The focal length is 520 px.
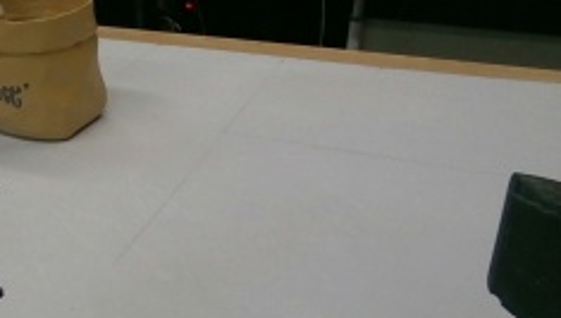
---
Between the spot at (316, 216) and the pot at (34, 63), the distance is 7 in.
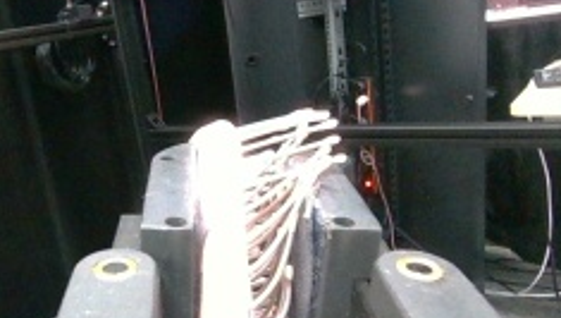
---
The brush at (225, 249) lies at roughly 3 in from the camera.
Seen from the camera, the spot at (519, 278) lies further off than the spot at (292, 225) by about 68 in.
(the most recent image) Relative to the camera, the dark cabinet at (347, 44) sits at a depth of 78 in.
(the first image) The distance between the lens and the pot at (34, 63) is 11 in.
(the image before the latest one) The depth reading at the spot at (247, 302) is 8 in.
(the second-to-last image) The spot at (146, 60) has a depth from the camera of 17 in.
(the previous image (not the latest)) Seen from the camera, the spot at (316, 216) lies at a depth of 10 in.
